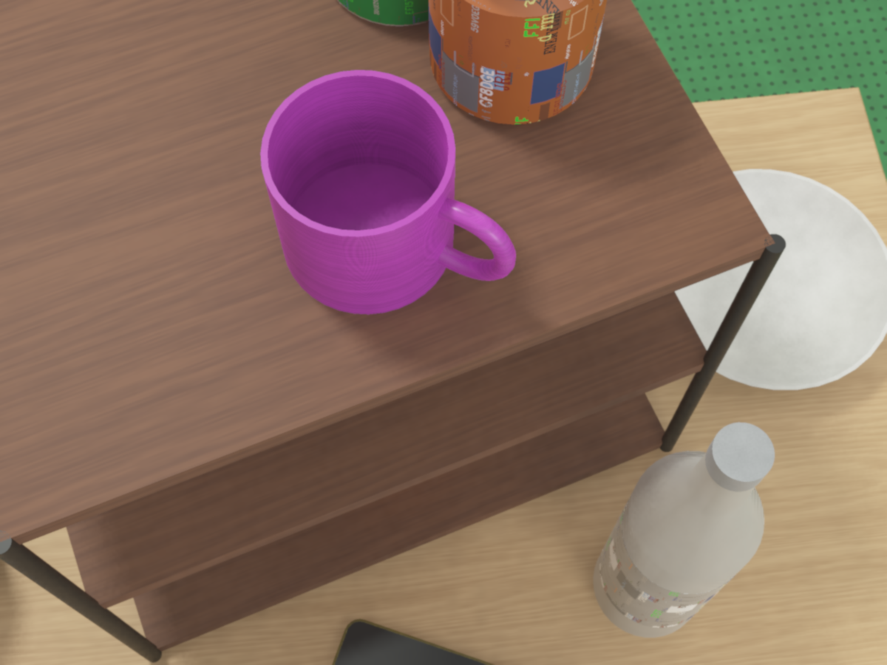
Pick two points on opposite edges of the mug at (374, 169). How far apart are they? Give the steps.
Real size ~ 11.3 cm
Edges: (345, 71), (413, 300)
Apparent size = sqrt((413 - 345)**2 + (300 - 71)**2) = 239 px
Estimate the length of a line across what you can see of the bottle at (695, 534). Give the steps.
Real size ~ 7.3 cm
Edges: (639, 478), (734, 574)
Apparent size = sqrt((734 - 639)**2 + (574 - 478)**2) = 135 px
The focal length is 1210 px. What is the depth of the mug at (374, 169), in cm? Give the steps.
Distance from the camera = focal length * real size / apparent size = 1210 * 11.3 / 239 = 57.2 cm
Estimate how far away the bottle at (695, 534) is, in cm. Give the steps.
Distance from the camera = focal length * real size / apparent size = 1210 * 7.3 / 135 = 65.4 cm
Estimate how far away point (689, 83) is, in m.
2.03
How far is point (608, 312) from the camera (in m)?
0.60
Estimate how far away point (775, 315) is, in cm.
93.9
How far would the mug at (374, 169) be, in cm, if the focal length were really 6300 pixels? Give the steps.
Distance from the camera = focal length * real size / apparent size = 6300 * 11.3 / 239 = 297.9 cm
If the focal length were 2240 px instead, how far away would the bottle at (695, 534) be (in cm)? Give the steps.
Distance from the camera = focal length * real size / apparent size = 2240 * 7.3 / 135 = 121.1 cm
